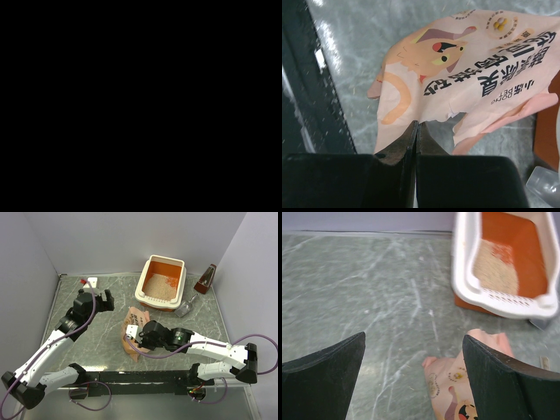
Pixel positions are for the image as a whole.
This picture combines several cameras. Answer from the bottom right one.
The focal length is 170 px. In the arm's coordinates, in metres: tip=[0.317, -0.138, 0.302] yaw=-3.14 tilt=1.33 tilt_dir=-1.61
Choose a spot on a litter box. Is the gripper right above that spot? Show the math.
Litter box: at (464, 285)
Going straight down, the gripper lands at: (394, 375)
Gap right in the picture: about 0.141 m
Gap up in the picture: about 0.194 m
Picture right, in the arm's axes = (cos(yaw), sin(yaw)) = (cos(-3.14), sin(-3.14)) = (-1.000, -0.002)
Picture up, in the arm's axes = (-sin(yaw), cos(yaw)) = (0.002, -1.000)
Move = gap right * picture right + gap up * picture up = 0.141 * (-1.000, -0.002) + 0.194 * (0.002, -1.000) = (-0.141, -0.194) m
New position = tip + move = (0.317, -0.138) + (-0.141, -0.194) = (0.176, -0.332) m
Distance to move = sqrt((-0.141)^2 + (-0.194)^2) = 0.240 m
Lined up (within 0.02 m)? 0.240 >= 0.02, so no
